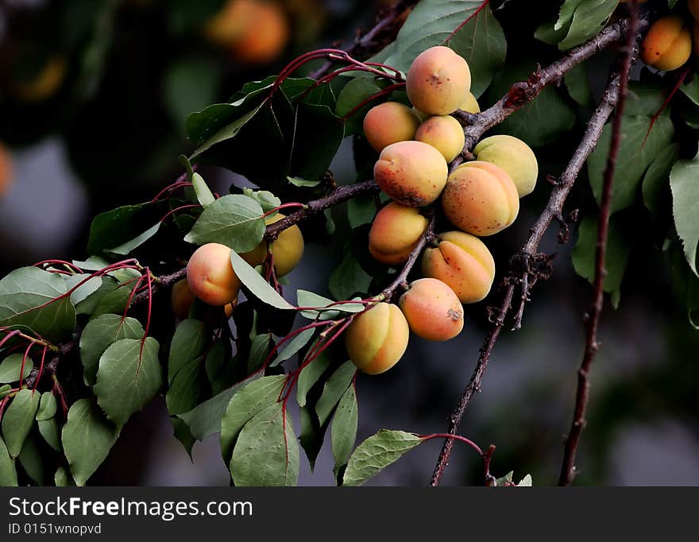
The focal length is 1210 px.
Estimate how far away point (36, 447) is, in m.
0.740
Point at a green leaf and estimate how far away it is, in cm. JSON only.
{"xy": [628, 157], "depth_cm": 82.7}
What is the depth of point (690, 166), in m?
0.798
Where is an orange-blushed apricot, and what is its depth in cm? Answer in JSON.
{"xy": [461, 265], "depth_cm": 71.0}
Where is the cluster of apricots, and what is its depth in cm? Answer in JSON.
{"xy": [419, 189], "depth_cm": 70.7}
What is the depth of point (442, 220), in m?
0.742
